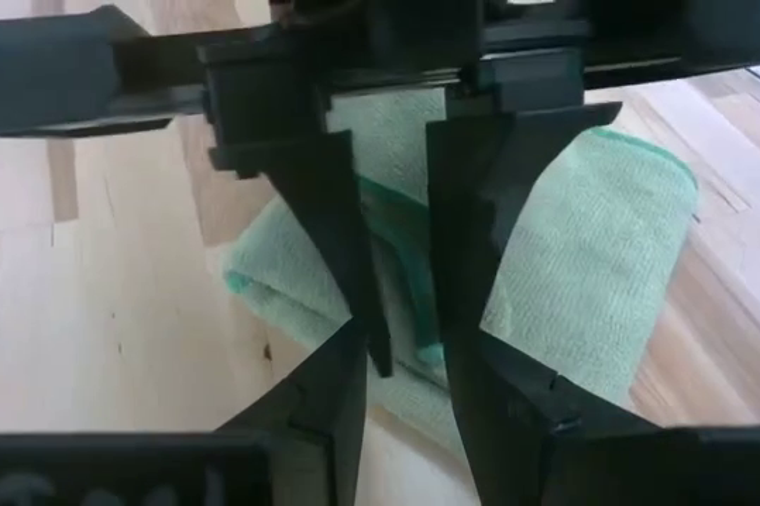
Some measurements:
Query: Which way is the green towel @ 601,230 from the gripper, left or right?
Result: Right for the green towel @ 601,230.
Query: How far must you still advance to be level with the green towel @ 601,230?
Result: I'd say 0.101m.
